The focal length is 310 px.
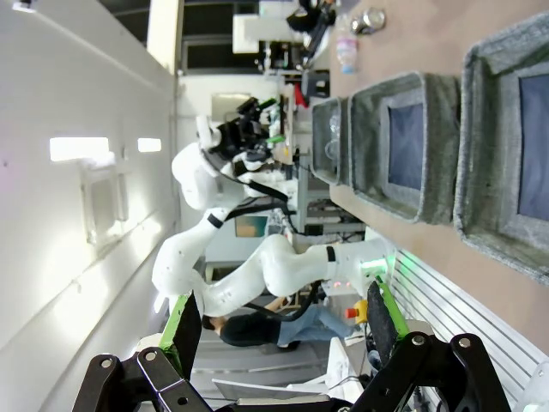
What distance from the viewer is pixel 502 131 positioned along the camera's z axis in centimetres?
29.5

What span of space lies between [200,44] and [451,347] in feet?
20.418

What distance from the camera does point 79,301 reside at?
2.169 m

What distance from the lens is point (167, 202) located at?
16.772 feet

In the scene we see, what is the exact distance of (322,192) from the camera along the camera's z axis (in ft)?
7.921

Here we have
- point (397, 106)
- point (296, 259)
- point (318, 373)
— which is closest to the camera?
point (397, 106)

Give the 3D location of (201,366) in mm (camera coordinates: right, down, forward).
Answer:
(-834, 1780, 3301)

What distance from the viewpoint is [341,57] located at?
767mm

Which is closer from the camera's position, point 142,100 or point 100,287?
point 100,287

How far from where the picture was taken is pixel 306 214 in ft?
8.086

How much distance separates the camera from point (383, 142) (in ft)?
2.092

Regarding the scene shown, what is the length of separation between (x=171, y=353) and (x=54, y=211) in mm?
2428

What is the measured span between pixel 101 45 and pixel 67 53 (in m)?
0.707

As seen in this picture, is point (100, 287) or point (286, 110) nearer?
point (286, 110)

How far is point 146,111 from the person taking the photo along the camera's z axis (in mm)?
4104

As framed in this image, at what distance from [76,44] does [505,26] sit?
118.53 inches

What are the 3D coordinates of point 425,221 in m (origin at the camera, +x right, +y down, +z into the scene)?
(0.216, 0.011, 0.409)
